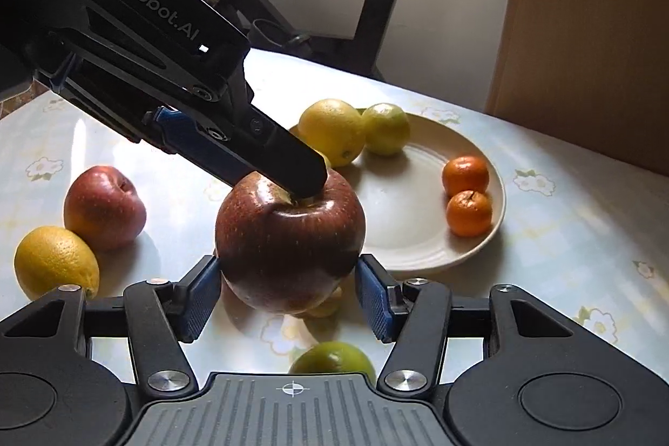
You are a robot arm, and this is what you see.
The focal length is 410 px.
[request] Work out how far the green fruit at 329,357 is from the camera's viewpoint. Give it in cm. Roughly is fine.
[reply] 18 cm or so.
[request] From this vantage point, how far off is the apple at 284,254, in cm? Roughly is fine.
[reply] It's 13 cm away.
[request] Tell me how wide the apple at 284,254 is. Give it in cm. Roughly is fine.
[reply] 5 cm, roughly.
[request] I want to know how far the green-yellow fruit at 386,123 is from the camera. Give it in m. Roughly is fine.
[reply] Depth: 0.35 m.
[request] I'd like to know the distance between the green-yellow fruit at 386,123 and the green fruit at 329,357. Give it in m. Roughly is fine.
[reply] The distance is about 0.22 m.
